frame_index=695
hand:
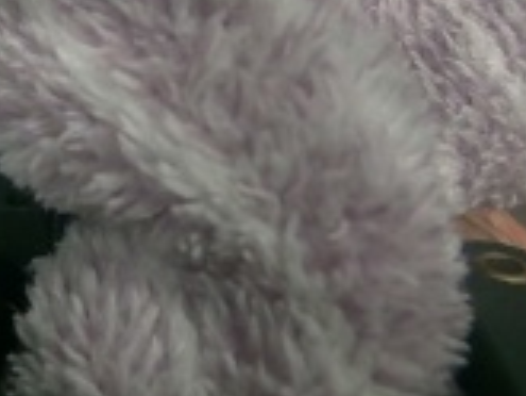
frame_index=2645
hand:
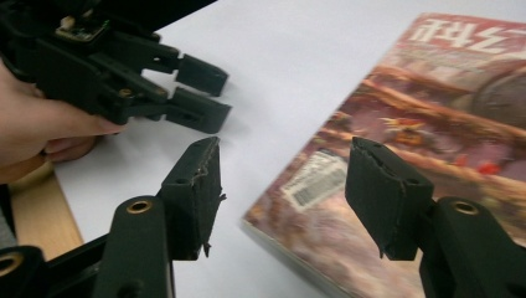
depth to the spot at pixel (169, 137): 0.213 metres
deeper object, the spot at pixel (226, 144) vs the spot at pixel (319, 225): The spot at pixel (226, 144)
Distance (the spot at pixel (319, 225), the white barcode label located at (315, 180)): 0.028 metres
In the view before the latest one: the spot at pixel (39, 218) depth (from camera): 0.068 metres
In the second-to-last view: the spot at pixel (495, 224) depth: 0.127 metres
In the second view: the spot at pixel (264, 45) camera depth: 0.282 metres
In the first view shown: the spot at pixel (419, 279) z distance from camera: 0.066 metres
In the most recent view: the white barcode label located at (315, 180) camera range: 0.155 metres
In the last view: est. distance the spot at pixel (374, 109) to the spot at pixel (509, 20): 0.171 metres
